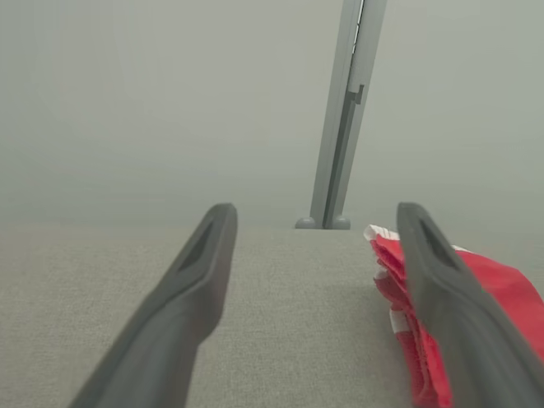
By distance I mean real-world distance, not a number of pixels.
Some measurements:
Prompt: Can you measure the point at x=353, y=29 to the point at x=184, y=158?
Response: 35.4 cm.

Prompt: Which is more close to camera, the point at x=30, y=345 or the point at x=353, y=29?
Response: The point at x=30, y=345.

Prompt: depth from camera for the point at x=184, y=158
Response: 69.5 cm.

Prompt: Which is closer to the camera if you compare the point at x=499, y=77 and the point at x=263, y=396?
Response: The point at x=263, y=396.

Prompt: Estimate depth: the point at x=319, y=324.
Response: 31.3 cm.

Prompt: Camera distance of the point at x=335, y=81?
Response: 67.6 cm.

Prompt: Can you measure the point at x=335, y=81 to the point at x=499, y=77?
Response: 32.5 cm.

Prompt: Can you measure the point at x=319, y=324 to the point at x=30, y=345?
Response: 19.4 cm.

